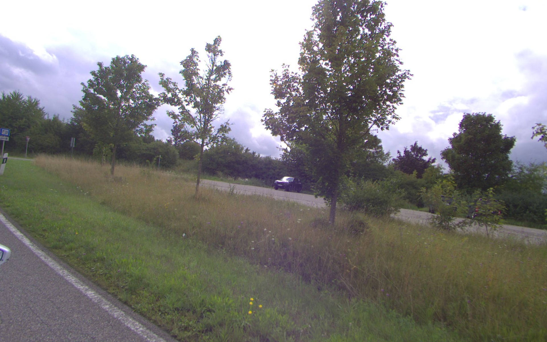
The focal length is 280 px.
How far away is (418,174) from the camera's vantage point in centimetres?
4267

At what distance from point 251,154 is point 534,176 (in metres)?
33.8

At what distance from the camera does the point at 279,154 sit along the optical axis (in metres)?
40.6

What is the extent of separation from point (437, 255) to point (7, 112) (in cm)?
5784

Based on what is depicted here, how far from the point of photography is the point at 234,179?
3493 cm

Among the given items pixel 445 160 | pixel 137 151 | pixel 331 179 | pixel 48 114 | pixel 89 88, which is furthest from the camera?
pixel 48 114

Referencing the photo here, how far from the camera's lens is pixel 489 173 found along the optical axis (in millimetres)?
33032

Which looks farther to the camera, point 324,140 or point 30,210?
point 324,140

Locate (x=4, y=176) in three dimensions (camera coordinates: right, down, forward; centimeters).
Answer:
(-1185, -8, 1235)

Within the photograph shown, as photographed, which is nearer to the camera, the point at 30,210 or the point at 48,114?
the point at 30,210

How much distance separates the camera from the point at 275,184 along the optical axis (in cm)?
3082

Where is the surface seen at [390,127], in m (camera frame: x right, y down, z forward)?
(3.44, -1.46, 8.33)

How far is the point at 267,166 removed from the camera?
4049 cm

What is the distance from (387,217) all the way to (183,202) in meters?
8.21

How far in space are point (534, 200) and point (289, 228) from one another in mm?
28978

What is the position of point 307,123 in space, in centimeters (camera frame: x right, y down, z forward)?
(87, -141, 746)

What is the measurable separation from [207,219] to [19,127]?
54.2 metres

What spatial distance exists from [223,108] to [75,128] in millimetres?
43481

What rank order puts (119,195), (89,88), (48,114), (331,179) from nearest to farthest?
(331,179) → (119,195) → (89,88) → (48,114)

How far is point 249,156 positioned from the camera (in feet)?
133

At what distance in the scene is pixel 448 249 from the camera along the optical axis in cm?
785

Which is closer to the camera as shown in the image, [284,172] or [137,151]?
[284,172]

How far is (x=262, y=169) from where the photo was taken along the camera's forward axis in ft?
132
